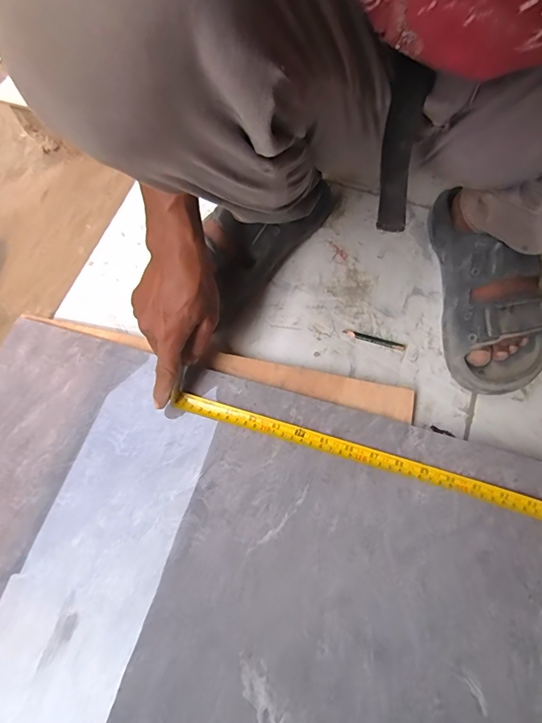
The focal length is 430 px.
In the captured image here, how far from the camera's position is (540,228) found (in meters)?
0.358

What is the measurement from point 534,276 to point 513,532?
0.882 ft

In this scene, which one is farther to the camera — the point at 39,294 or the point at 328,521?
the point at 39,294

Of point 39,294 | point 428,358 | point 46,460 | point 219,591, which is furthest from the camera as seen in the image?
point 39,294

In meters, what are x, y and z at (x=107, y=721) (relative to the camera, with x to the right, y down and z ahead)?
(-0.133, 0.293, 0.354)

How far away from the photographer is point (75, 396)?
45.8 centimetres

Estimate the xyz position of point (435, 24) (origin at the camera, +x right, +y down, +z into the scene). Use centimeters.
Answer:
(8.9, -18.2, 22.4)

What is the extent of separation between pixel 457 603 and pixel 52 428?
16.68 inches

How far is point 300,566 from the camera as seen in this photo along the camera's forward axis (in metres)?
0.393

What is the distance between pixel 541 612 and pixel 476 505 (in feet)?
0.319

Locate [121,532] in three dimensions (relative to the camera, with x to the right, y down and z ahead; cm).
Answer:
(-14.1, 16.1, 40.9)

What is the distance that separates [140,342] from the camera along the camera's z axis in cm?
48.3

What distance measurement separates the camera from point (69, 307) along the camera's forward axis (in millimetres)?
530

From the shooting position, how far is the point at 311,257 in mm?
541

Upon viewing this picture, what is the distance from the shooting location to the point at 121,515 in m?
0.414

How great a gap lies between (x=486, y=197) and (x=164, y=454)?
1.368 feet

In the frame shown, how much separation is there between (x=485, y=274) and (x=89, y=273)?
47.1 centimetres

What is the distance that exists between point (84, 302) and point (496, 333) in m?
0.477

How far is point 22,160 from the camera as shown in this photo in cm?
97.7

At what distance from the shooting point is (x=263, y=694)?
14.10 inches

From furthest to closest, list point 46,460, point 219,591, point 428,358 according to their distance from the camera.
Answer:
point 428,358 > point 46,460 > point 219,591

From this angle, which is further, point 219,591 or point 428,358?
point 428,358
